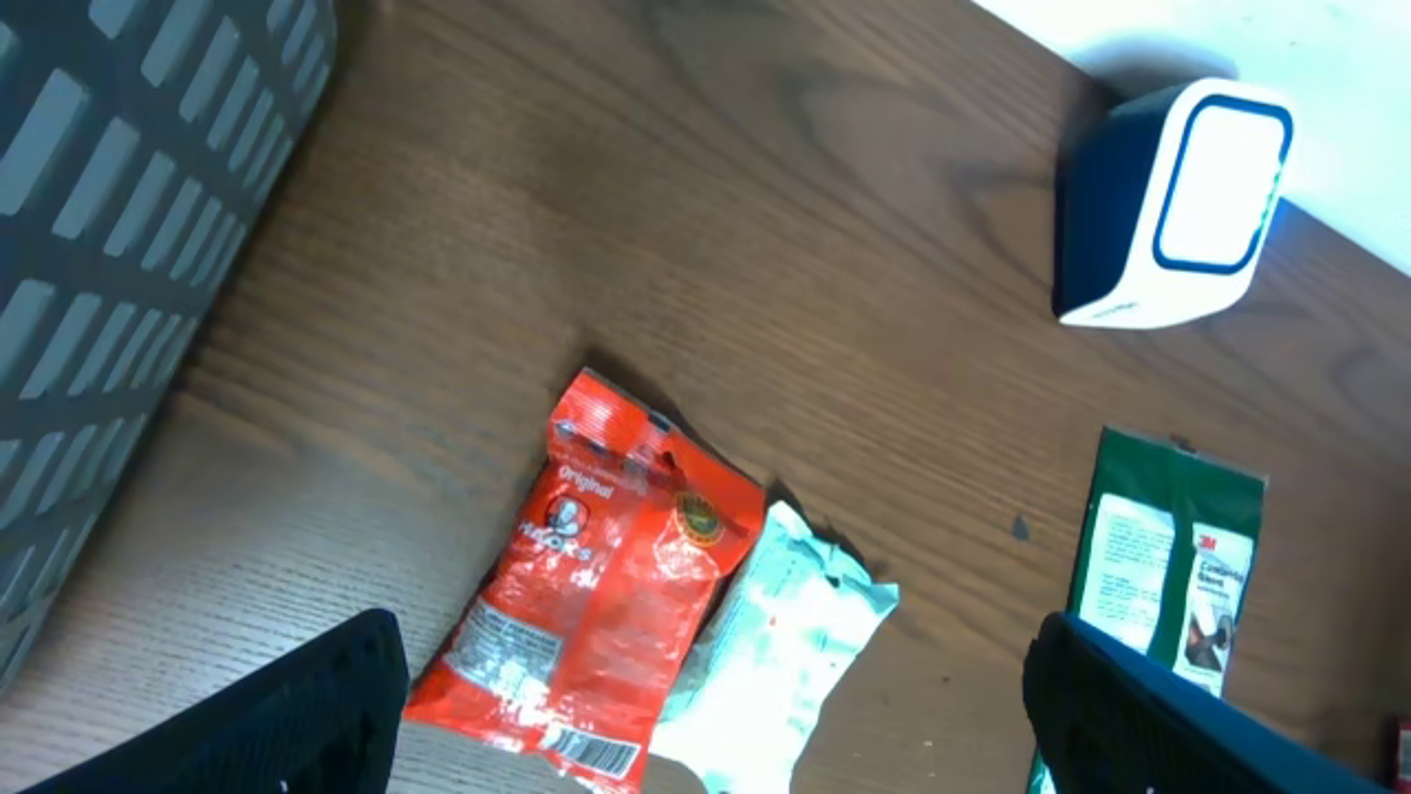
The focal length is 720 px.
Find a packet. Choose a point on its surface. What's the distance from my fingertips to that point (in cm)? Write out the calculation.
Where the fingertips would meet: pixel (702, 652), depth ≈ 9.5 cm
Packet: pixel (552, 676), depth ≈ 29.8 cm
Forward = object depth − fingertip depth = 29.8 − 9.5 = 20.3 cm
Right of the fingertips ≈ -6.5 cm
Down from the fingertips ≈ 8.2 cm
Straight-line distance = √(forward² + right² + down²) = √(20.3² + (-6.5)² + 8.2²) = 22.8 cm
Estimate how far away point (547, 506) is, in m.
0.30
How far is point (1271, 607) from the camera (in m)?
0.47
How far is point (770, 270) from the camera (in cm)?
36.7
